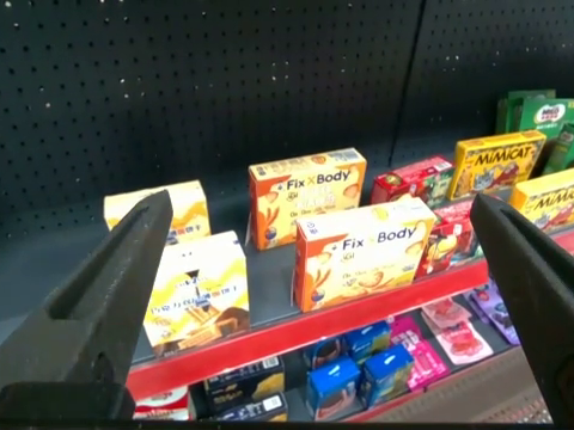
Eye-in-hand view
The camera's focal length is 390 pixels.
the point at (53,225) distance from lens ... 63.7 centimetres.
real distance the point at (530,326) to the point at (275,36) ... 57.2 centimetres.
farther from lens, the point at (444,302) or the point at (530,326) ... The point at (444,302).
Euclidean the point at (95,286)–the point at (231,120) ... 57.8 centimetres.
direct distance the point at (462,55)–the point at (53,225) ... 77.6 centimetres.
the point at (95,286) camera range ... 8.4 centimetres.
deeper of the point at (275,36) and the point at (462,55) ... The point at (462,55).
